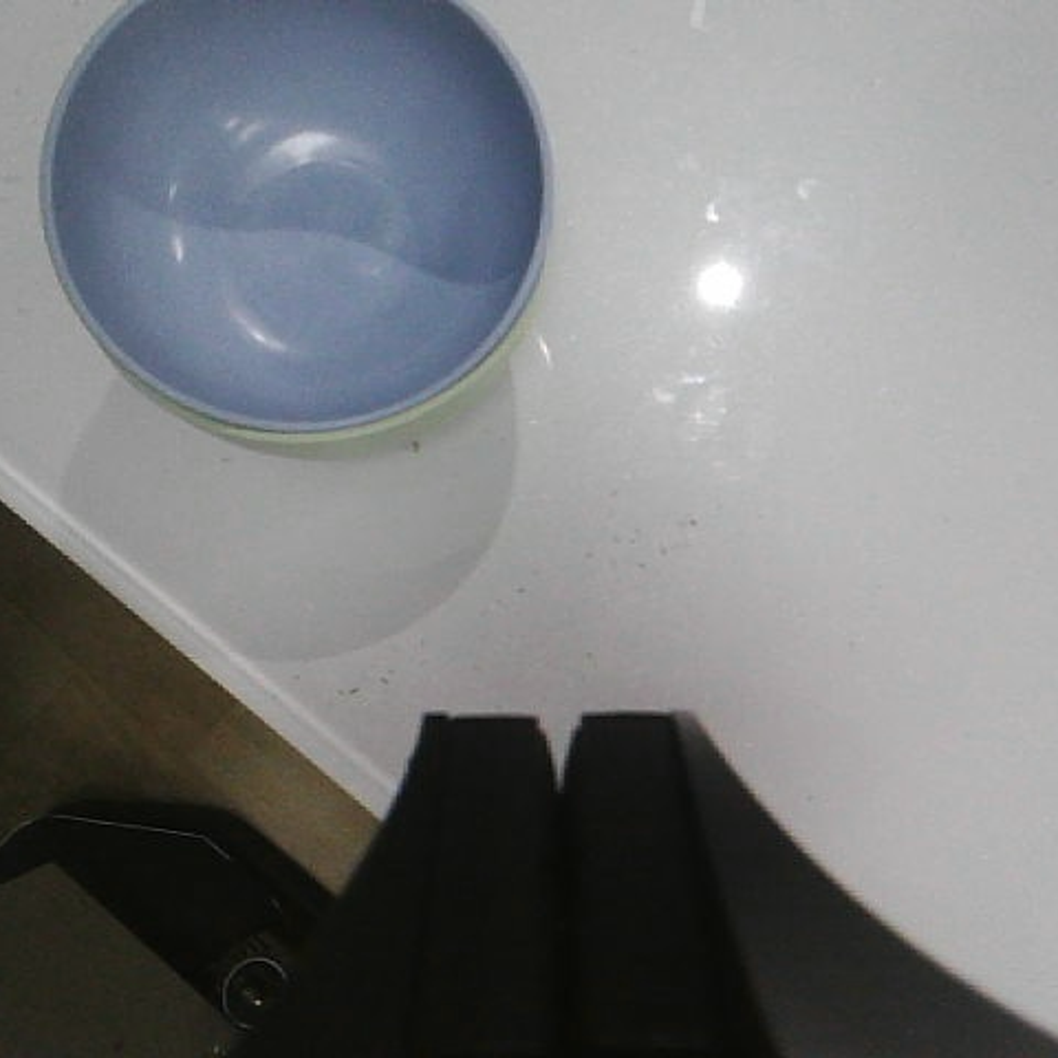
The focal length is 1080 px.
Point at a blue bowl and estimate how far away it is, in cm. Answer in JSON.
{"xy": [294, 188], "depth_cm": 34.9}
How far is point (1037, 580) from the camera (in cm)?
33.1
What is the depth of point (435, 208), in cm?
34.5
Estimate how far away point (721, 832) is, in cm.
8.9
